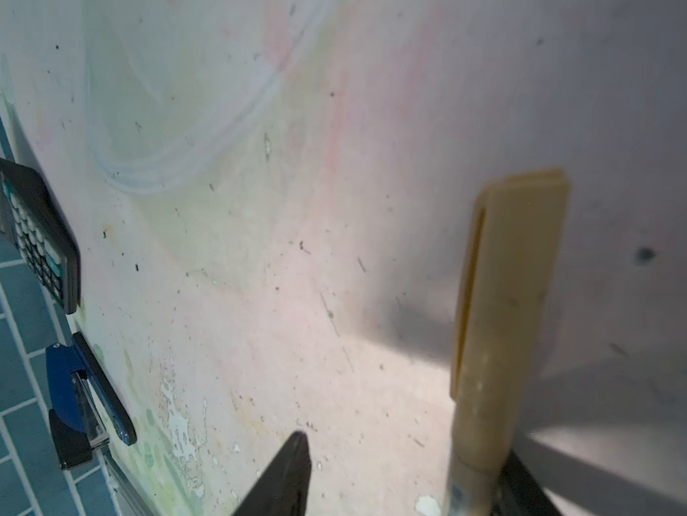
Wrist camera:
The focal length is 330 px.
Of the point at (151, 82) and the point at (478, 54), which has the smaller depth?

point at (478, 54)

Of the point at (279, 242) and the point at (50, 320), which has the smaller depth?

point at (279, 242)

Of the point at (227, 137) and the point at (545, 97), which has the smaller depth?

point at (545, 97)

